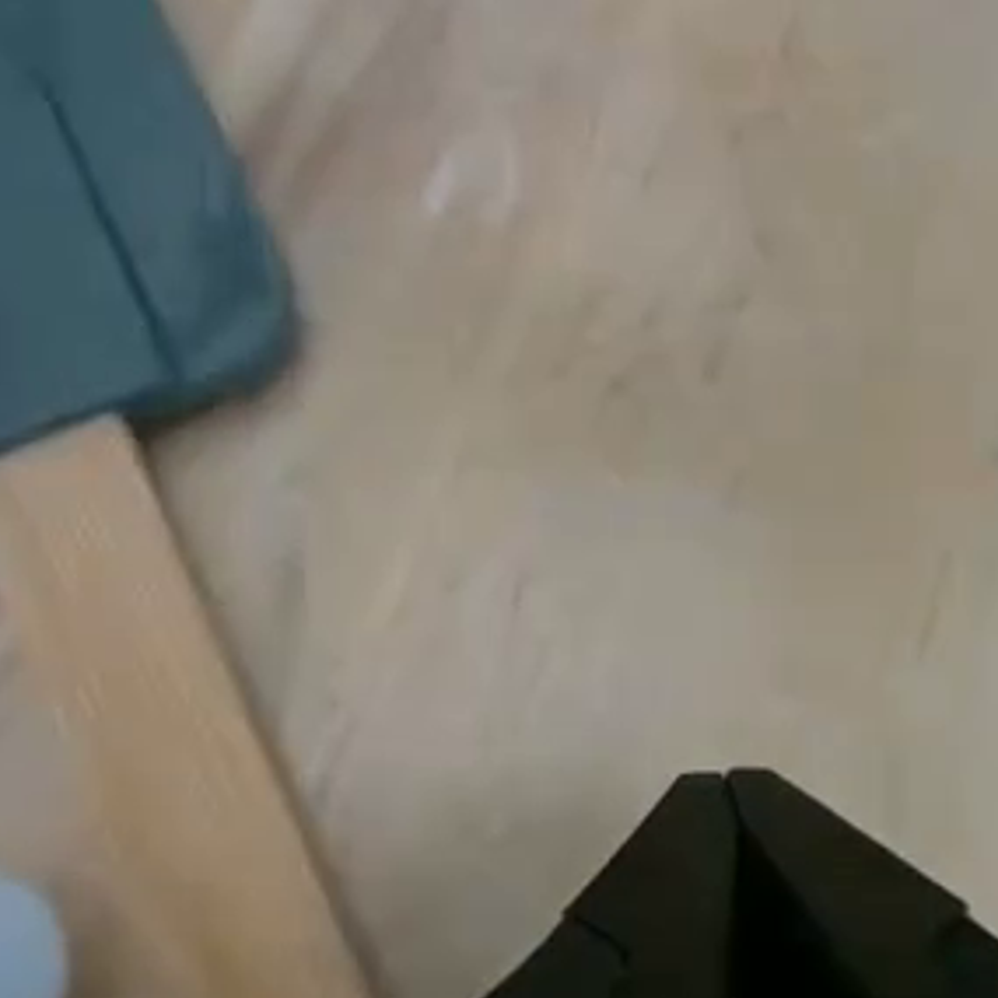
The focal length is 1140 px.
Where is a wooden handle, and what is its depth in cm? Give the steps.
Location: (64, 509)
Edge pixels: (96, 788), (254, 720)
Apparent span = √((254 - 96)² + (788 - 720)²) = 172 px
Actual span ≈ 1.7 cm
Depth = focal length · actual span / apparent span = 1140 · 1.7 / 172 = 11.3 cm
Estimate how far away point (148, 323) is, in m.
0.126
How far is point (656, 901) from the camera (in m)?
0.076
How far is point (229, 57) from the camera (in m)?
0.142
